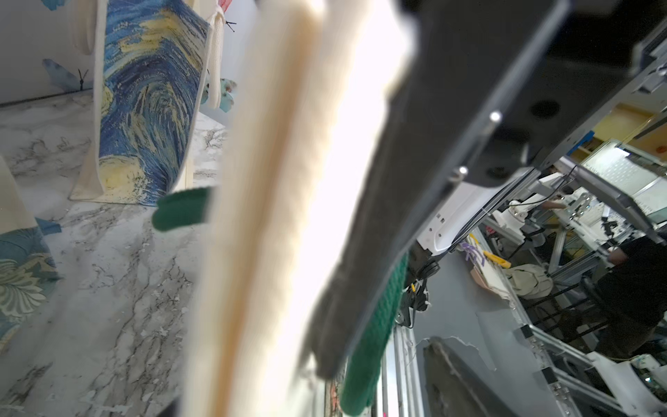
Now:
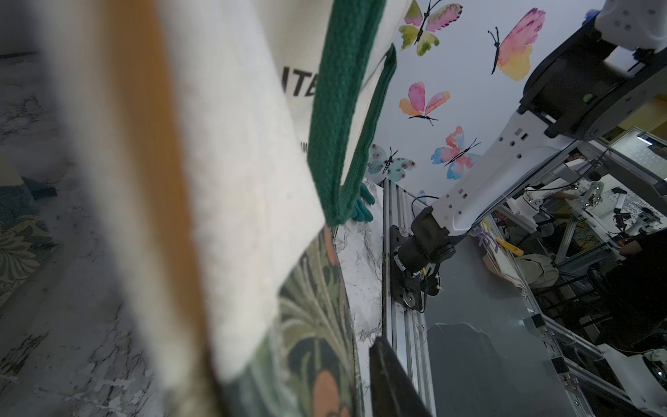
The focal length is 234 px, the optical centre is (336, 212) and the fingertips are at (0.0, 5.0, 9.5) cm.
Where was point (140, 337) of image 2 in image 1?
[139, 363]
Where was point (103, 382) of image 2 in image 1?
[103, 409]
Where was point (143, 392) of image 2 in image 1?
[140, 416]
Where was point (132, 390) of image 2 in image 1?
[130, 415]
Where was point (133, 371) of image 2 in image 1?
[131, 397]
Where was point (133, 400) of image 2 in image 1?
out of view
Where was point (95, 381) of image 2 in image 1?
[95, 408]
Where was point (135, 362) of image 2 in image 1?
[133, 388]
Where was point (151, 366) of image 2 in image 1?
[148, 392]
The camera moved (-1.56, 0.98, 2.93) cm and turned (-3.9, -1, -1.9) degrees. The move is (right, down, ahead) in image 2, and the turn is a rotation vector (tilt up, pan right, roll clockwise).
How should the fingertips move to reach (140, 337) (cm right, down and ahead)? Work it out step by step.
Match in image 1: (139, 363)
Lens distortion: small
Without the rotation = (139, 363) rotated by (3.9, 1, 1.9) degrees = (149, 333)
Parallax in x = 149 - 140 = 9 px, too small to triangulate
Depth by eye ≈ 24.7 cm
Right of the camera ≈ -20.8 cm
Down from the camera ≈ 12.4 cm
From the fingertips = (right, down, depth) - fingertips = (-20.8, 12.4, 24.7) - (0.0, 5.0, 9.5) = (-20.8, 7.4, 15.2) cm
Between the fingers? no
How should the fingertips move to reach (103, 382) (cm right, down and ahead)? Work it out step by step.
Match in image 1: (103, 409)
Lens distortion: small, but non-square pixels can throw off triangulation
Depth by eye ≈ 21.6 cm
Right of the camera ≈ -21.6 cm
Down from the camera ≈ 14.7 cm
From the fingertips = (right, down, depth) - fingertips = (-21.6, 14.7, 21.6) - (0.0, 5.0, 9.5) = (-21.6, 9.7, 12.1) cm
Between the fingers? no
